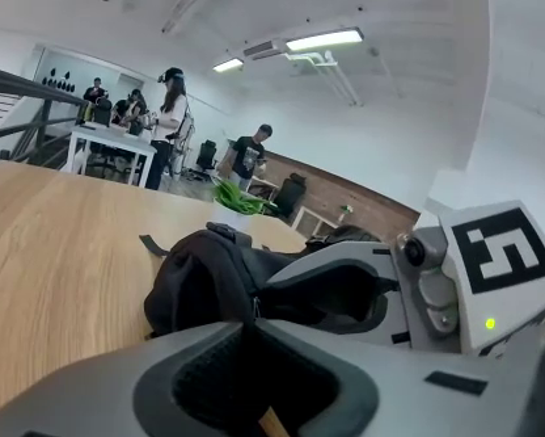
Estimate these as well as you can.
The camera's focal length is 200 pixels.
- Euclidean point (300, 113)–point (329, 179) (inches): 65
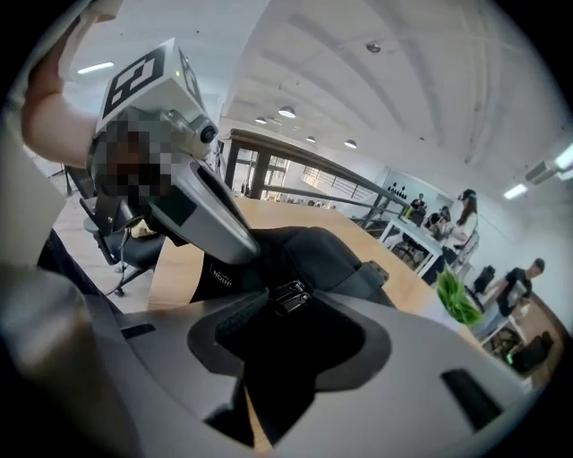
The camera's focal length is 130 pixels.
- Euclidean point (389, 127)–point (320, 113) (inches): 114
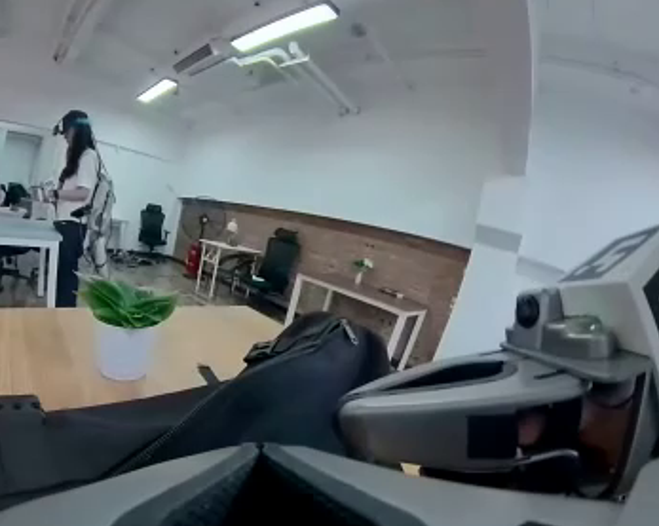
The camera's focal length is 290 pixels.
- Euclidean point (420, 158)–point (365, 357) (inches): 126
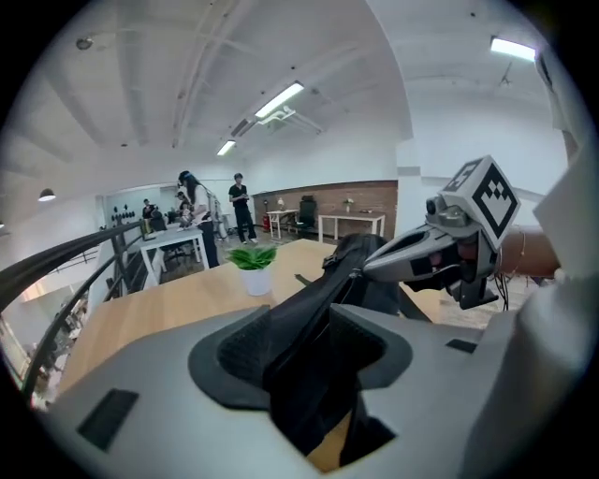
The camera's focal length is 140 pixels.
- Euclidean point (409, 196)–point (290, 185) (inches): 121
